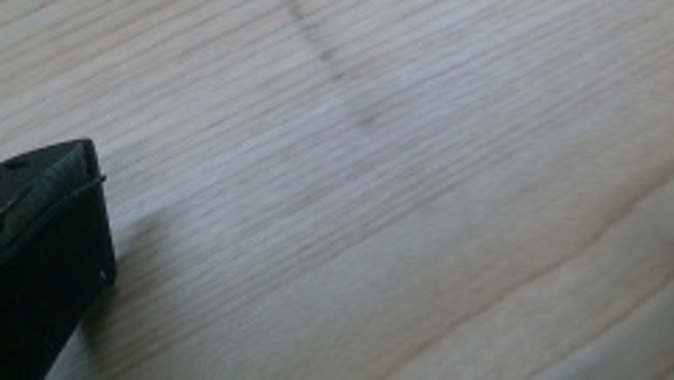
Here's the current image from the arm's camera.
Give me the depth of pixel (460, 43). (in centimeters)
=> 10.8 centimeters.
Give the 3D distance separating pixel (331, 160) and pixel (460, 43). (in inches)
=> 1.3 inches.
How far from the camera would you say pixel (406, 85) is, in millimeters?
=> 105 millimeters.
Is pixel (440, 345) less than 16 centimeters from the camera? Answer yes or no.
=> Yes.
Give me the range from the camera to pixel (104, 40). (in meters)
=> 0.111 meters.
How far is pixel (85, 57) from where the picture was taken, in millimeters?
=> 110 millimeters.
